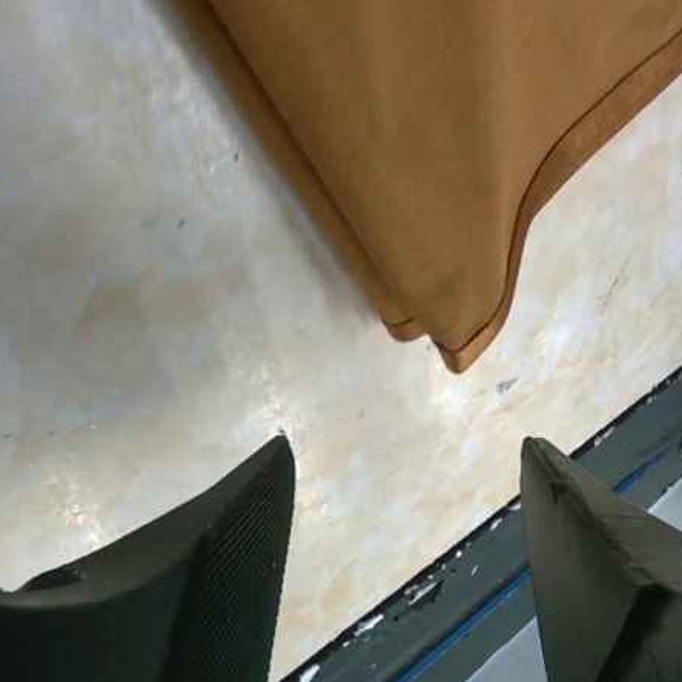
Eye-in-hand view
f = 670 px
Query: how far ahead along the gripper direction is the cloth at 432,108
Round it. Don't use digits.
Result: Seven centimetres.
